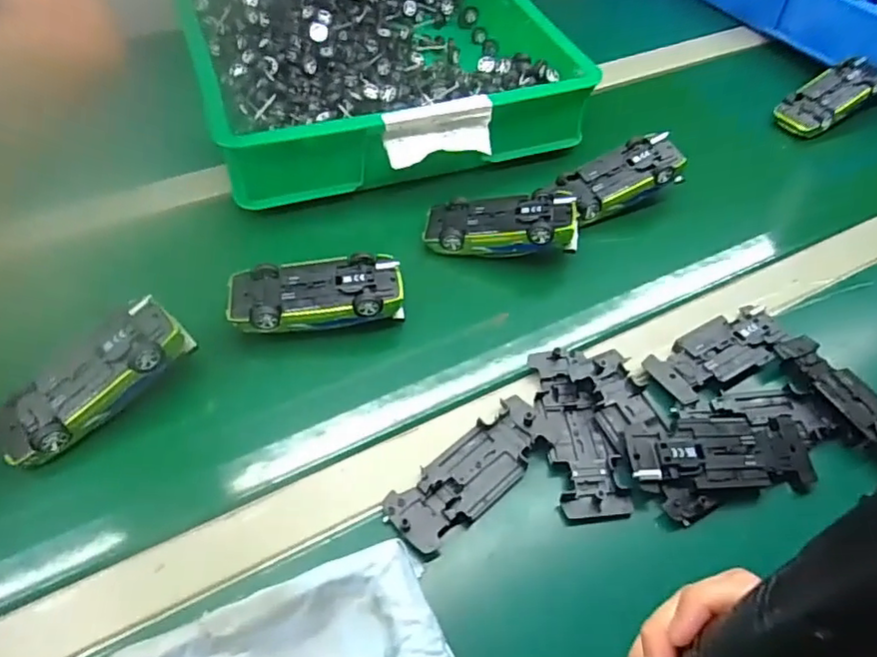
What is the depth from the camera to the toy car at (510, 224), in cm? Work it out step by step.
Edge pixels: (423, 232), (578, 220)
Actual span across the view ~ 13.7 cm
Span in the image = sqrt((578 - 423)**2 + (232 - 220)**2) = 155 px
Focal length ~ 600 px
Depth = focal length * actual span / span in the image = 600 * 13.7 / 155 = 53.0 cm
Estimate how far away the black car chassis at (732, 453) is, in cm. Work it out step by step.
Edge pixels: (627, 453), (809, 453)
Actual span across the view ~ 12.3 cm
Span in the image = 809 - 627 = 182 px
Depth = focal length * actual span / span in the image = 600 * 12.3 / 182 = 40.5 cm
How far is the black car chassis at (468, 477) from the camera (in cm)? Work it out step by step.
Edge pixels: (394, 528), (534, 409)
Actual span across the view ~ 12.2 cm
Span in the image = sqrt((534 - 394)**2 + (528 - 409)**2) = 184 px
Depth = focal length * actual span / span in the image = 600 * 12.2 / 184 = 39.8 cm
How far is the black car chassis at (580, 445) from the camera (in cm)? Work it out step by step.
Edge pixels: (552, 349), (599, 520)
Actual span across the view ~ 12.4 cm
Span in the image = sqrt((599 - 552)**2 + (520 - 349)**2) = 177 px
Depth = focal length * actual span / span in the image = 600 * 12.4 / 177 = 42.0 cm
